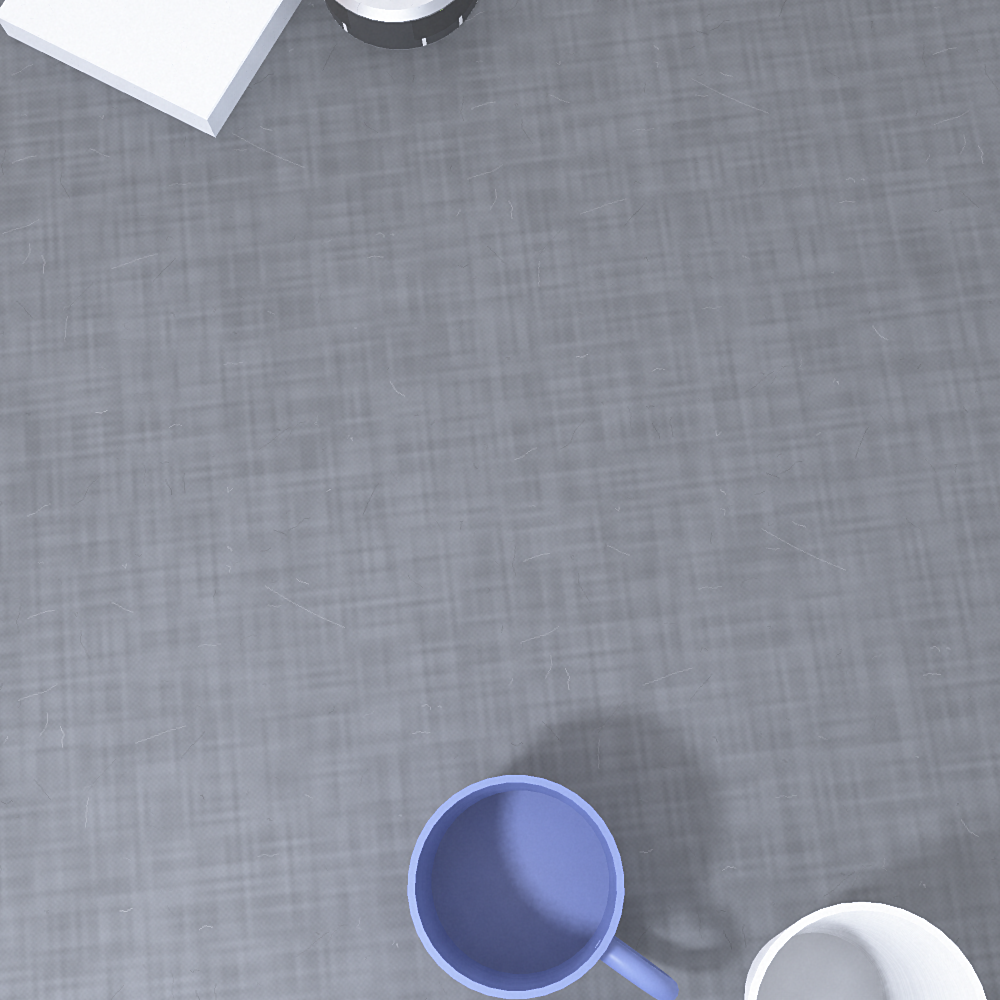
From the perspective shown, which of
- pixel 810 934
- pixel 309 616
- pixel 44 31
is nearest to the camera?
pixel 810 934

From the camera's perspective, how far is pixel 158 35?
2.467ft

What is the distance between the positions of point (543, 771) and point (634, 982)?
0.119 m

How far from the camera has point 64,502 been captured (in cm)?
71.7

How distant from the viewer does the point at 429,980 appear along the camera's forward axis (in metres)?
0.660

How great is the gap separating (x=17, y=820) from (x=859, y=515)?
0.420 metres

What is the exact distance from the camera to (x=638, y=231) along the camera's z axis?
74.0cm

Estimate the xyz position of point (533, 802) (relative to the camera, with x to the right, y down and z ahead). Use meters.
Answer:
(0.015, 0.138, 0.672)

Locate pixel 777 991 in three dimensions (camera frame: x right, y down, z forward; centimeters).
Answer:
(12.3, 21.7, 65.0)

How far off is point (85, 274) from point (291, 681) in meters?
0.234

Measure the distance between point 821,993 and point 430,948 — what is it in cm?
18.7

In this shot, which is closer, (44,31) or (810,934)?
(810,934)

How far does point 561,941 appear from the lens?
0.658 meters

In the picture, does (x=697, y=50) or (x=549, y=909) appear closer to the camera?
(x=549, y=909)

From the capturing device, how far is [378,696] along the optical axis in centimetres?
69.0

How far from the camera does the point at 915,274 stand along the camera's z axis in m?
0.729

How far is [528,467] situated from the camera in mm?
713

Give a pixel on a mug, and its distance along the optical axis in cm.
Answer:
[522,891], 66.4 cm
